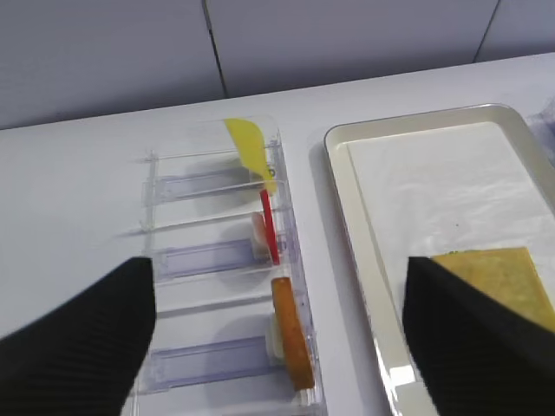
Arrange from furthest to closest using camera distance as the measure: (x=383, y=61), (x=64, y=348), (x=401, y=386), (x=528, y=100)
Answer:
(x=383, y=61), (x=528, y=100), (x=401, y=386), (x=64, y=348)

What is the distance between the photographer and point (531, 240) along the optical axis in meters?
0.465

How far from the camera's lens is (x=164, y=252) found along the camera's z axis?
502 mm

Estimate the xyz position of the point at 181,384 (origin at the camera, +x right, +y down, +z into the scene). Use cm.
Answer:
(-9.4, 19.0, 41.5)

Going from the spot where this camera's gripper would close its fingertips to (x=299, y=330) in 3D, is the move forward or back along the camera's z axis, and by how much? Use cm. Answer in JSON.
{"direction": "forward", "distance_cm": 22.2}

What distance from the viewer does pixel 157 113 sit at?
643 millimetres

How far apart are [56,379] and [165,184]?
507 mm

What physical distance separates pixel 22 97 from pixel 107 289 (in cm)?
64.6

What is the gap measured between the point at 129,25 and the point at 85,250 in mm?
292

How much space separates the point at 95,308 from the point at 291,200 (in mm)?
444

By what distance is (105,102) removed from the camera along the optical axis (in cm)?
65.6

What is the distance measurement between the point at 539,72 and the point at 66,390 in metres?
0.712

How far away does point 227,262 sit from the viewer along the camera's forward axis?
48.7 cm

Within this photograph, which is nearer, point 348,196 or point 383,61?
point 348,196

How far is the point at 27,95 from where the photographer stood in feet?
2.045

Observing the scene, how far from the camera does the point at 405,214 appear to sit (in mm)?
499

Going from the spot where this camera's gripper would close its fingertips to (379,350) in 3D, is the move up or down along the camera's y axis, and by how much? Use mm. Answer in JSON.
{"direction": "down", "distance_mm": 121}

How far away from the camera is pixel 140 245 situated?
51.0cm

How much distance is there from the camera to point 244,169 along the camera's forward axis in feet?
1.851

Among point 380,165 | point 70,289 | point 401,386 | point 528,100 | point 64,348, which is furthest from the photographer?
point 528,100

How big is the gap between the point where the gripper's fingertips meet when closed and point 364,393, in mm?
328

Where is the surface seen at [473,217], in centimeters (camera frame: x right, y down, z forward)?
(22.3, 3.4, 48.8)

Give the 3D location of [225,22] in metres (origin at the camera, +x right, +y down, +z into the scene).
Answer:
(-0.070, -0.223, 0.572)

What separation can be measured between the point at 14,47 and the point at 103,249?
0.295m

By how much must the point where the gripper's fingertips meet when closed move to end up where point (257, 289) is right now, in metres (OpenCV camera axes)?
(-0.023, 0.083, 0.343)

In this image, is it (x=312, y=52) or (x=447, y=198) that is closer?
(x=447, y=198)
